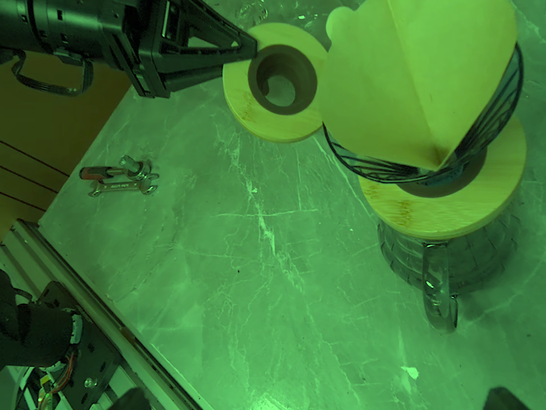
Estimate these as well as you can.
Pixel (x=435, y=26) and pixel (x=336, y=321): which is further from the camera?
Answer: Pixel (x=336, y=321)
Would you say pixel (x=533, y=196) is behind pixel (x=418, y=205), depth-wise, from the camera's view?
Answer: Yep
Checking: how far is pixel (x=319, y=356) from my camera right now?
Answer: 30.3 centimeters
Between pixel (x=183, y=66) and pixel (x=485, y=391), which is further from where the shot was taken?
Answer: Pixel (x=183, y=66)
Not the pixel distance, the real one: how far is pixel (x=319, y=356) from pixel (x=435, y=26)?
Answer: 25.3 centimeters
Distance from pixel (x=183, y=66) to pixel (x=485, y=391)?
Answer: 32.2 centimeters
